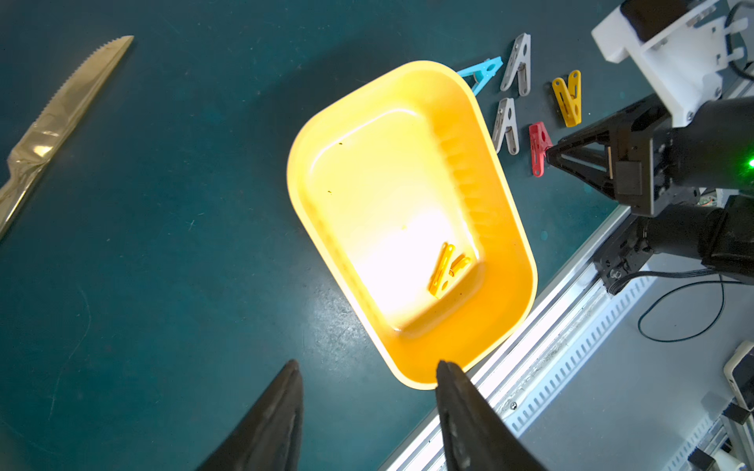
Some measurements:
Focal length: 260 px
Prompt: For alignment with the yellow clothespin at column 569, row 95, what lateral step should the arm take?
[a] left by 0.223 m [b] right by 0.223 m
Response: b

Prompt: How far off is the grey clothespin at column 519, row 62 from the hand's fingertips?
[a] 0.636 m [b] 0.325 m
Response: b

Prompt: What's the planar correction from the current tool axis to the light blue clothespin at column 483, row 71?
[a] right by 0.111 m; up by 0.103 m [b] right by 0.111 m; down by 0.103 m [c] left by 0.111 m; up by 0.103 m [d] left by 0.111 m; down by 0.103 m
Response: a

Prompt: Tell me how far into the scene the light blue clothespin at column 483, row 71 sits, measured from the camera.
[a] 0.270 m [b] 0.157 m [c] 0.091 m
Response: a

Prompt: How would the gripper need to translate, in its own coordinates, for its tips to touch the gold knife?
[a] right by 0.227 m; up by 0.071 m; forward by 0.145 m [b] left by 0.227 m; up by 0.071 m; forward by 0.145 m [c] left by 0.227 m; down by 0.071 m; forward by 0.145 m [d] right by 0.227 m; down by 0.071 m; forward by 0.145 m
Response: b

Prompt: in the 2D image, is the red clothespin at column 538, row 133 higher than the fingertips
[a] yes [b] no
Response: a

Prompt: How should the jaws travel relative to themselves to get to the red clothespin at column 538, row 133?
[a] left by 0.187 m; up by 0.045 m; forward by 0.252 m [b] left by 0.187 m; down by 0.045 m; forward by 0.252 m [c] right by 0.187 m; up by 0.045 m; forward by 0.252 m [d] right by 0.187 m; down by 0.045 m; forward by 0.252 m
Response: c

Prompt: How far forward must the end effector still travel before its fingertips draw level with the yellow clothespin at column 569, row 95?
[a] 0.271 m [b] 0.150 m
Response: a

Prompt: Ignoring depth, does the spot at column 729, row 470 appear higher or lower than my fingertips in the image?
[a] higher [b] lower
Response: b

